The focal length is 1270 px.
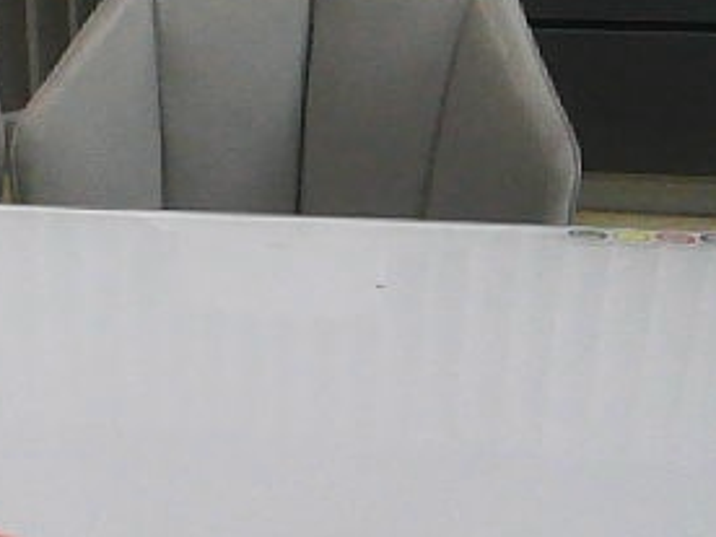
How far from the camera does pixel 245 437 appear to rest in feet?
1.90

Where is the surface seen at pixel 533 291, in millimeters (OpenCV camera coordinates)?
(103, 14, 776)

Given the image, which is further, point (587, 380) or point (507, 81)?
point (507, 81)

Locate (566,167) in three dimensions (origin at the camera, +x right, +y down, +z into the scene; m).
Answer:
(0.164, -0.080, 1.049)

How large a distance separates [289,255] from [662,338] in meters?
0.23

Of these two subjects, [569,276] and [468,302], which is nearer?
[468,302]

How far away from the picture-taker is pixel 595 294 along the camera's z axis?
2.549 ft

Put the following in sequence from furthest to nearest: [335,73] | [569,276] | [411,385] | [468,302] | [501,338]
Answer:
1. [335,73]
2. [569,276]
3. [468,302]
4. [501,338]
5. [411,385]

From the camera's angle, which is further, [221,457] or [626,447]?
[626,447]

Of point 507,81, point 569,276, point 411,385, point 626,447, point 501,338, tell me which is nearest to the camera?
point 626,447

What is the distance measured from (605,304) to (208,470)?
0.31 meters

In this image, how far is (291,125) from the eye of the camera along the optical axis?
1183mm

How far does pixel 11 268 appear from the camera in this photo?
77.0 cm

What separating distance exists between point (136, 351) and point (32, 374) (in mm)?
59

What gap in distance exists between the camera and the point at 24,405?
59.2 centimetres

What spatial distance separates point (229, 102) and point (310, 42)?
93 millimetres

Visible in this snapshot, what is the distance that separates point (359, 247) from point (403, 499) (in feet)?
1.06

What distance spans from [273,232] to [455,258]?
0.405 feet

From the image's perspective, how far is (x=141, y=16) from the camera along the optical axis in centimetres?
114.3

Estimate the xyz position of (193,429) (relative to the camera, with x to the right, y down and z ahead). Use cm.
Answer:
(-7.5, 7.4, 58.0)

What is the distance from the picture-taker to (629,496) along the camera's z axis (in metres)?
0.55

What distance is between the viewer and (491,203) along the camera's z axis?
108.6 centimetres

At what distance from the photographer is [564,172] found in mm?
1048
